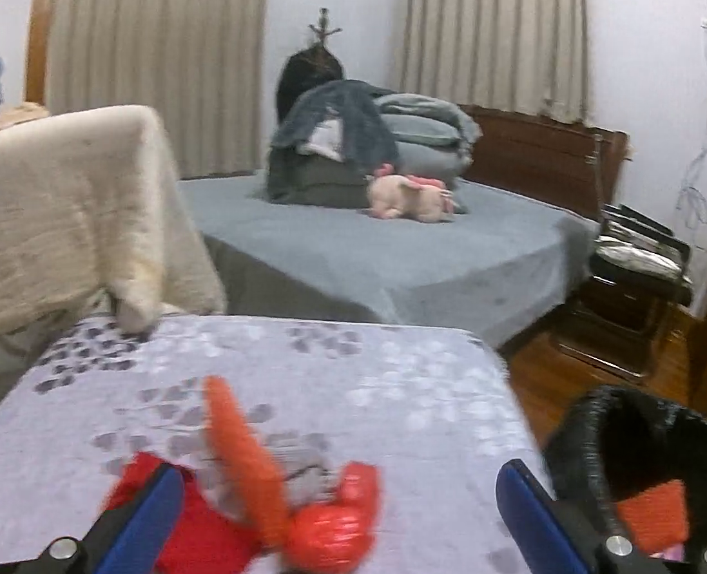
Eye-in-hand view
### Depth to the point at x=174, y=203, please. Use a full sentence.
Along the camera's viewing axis, the point at x=174, y=203 is 0.56 m out.

### Depth to the point at x=385, y=508, please. Use a full sentence.
Along the camera's viewing axis, the point at x=385, y=508 is 0.26 m out.

### Depth to the point at x=642, y=341, please. Use a full sentence.
Along the camera's viewing axis, the point at x=642, y=341 is 1.60 m out.

### Depth to the point at x=110, y=228, please. Use a full sentence.
Along the camera's viewing axis, the point at x=110, y=228 is 0.48 m out.

### Depth to the point at x=637, y=362, please. Use a full sentence.
Along the camera's viewing axis, the point at x=637, y=362 is 1.43 m out.

